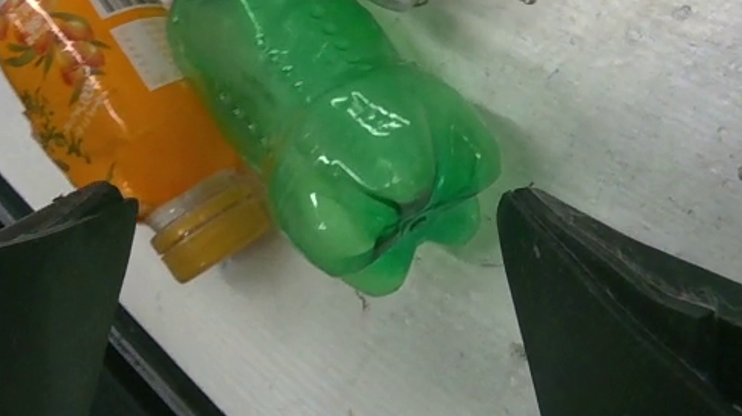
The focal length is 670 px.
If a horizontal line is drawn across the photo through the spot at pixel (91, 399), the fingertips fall above it.
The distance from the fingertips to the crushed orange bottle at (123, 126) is 9 cm.
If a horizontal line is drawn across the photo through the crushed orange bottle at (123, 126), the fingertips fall below it.
